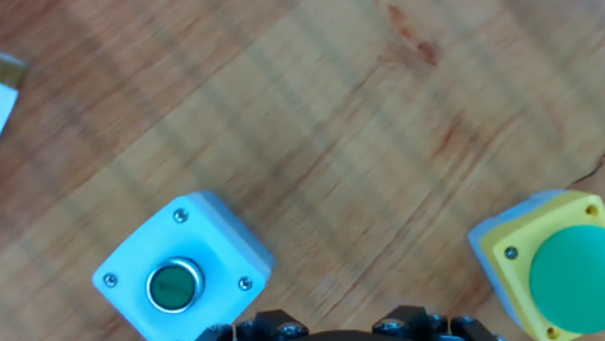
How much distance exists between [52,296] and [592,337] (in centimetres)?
37.7

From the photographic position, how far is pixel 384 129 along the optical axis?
39.8 cm

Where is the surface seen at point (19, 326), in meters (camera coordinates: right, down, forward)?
(-0.192, 0.106, 0.409)

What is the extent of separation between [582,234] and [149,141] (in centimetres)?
28.1

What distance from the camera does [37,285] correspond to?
16.07 inches

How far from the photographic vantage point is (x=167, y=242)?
0.330 m

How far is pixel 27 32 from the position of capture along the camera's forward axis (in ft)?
1.328

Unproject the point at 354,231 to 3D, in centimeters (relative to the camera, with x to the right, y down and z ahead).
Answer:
(3.6, 4.3, 40.1)

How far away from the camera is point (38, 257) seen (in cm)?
40.8

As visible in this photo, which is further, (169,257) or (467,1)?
(467,1)

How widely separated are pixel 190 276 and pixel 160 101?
0.455 feet

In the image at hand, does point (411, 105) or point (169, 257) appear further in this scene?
point (411, 105)

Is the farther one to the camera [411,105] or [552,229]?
[411,105]

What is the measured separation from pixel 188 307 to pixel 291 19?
0.202 meters

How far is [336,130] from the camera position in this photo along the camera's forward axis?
0.399 metres

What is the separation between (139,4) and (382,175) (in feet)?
0.664

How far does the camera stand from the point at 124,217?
40.6 centimetres

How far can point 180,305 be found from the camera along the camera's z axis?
12.59 inches

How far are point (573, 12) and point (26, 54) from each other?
376mm

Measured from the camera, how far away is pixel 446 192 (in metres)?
0.398

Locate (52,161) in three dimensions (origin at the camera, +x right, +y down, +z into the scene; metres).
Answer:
(-0.169, -0.006, 0.406)
